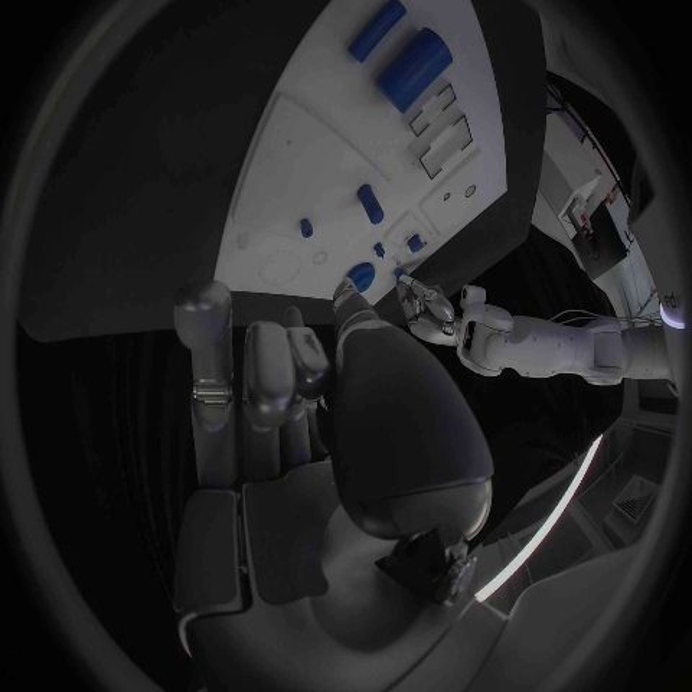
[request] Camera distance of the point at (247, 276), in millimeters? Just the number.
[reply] 249
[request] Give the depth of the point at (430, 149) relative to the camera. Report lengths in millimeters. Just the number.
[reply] 151
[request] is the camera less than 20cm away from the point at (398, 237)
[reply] no
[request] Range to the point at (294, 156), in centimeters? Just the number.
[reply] 13
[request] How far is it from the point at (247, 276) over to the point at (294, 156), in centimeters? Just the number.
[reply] 16
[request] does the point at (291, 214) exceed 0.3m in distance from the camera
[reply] no
